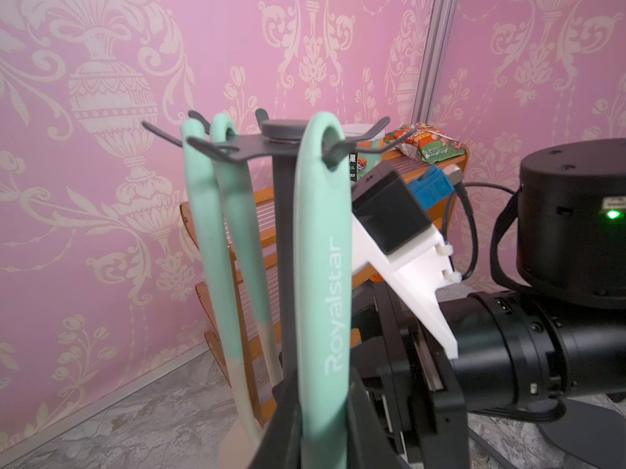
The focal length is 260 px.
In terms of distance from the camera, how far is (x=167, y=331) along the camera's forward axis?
0.47 meters

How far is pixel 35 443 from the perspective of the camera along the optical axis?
1.253 feet

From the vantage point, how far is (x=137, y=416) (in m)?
0.41

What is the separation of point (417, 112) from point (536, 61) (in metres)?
0.23

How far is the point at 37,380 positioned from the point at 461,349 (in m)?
0.53

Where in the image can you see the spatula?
[318,285]

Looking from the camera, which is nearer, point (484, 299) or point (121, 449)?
point (484, 299)

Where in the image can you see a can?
(357, 164)

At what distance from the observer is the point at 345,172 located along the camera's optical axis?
0.222ft

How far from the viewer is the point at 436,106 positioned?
24.43 inches

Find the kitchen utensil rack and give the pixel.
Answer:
[283, 228]

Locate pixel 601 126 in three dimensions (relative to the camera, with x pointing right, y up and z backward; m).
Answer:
(0.484, 0.169, -0.417)

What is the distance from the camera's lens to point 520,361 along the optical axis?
0.13 meters

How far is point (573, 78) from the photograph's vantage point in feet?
1.40

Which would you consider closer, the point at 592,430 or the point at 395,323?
the point at 395,323

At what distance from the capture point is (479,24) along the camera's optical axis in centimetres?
50.5

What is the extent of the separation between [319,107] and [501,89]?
37.5cm

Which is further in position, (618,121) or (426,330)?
(618,121)

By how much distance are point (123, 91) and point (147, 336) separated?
34.8 cm

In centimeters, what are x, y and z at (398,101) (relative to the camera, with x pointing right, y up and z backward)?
(19.7, 28.5, -58.9)
